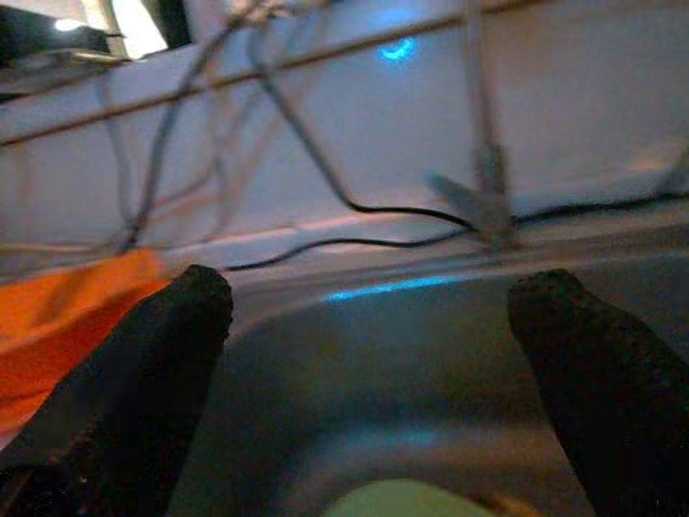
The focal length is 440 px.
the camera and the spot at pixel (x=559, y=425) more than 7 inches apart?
No
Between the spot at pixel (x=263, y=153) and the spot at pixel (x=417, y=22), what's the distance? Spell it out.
Seven inches
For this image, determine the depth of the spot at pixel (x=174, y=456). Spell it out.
Three inches
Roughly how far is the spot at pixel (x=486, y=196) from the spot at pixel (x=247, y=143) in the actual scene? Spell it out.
Nine inches
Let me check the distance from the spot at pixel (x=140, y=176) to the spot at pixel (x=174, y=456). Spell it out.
Eighteen inches
